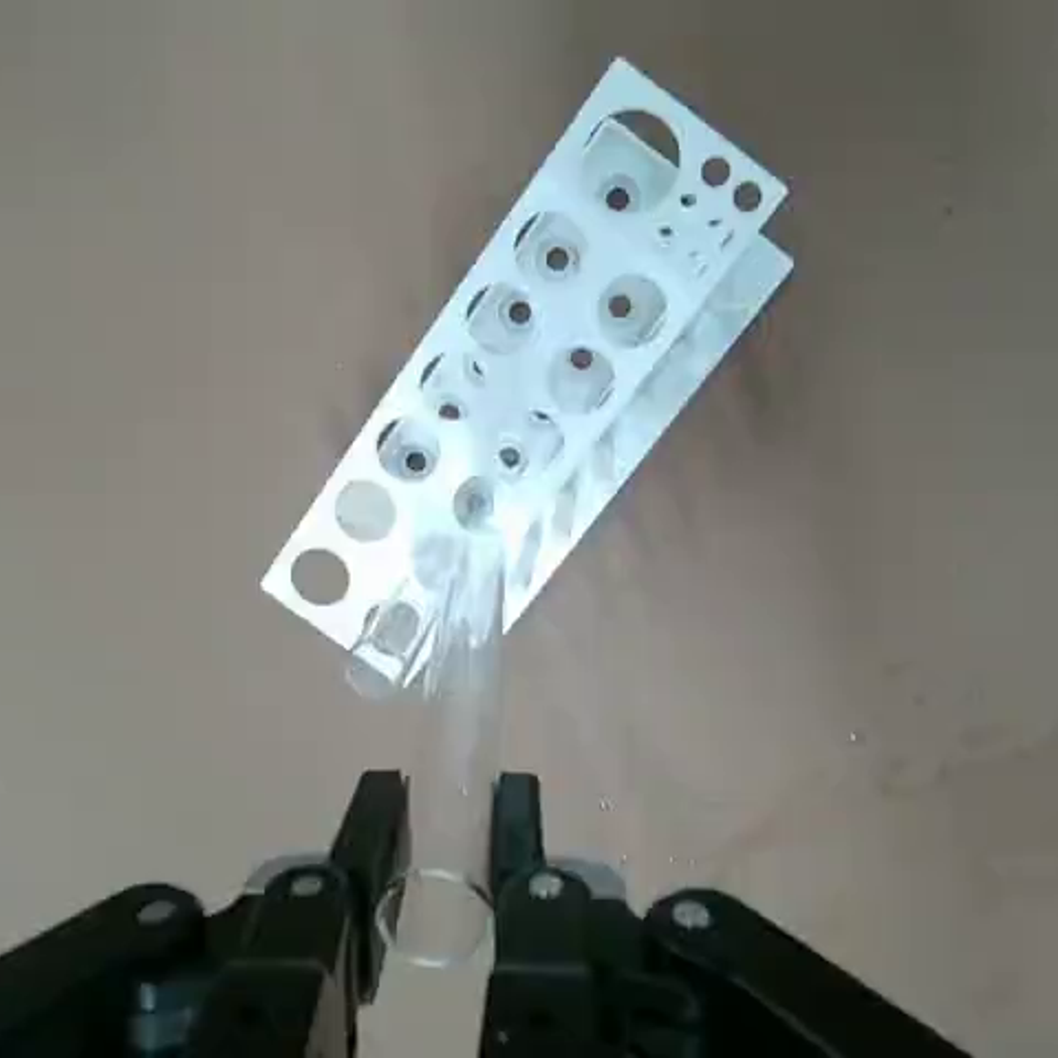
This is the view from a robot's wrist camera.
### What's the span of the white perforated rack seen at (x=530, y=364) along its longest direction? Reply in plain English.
0.222 metres end to end.

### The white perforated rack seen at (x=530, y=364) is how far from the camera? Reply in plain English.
Approximately 0.292 metres.

